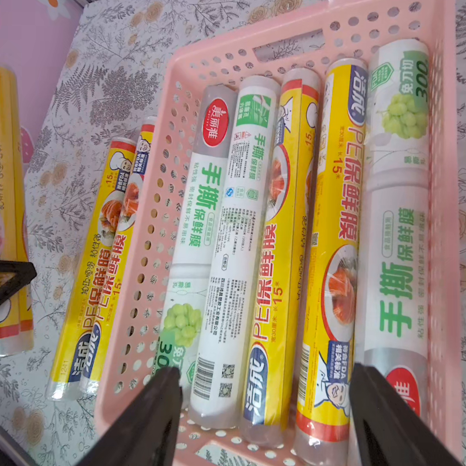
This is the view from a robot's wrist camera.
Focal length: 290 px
Prompt: sideways move needed to align with the pale-pink basket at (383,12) (cm)?
Response: 9.2 cm right.

Prompt: sideways move needed to align with the PE-marked yellow roll at (84,303) (cm)?
Response: 21.9 cm left.

Prompt: Measure how far the pale-pink basket sits above or below the gripper's centerline in the wrist view. Use cm.
Response: 12.4 cm up.

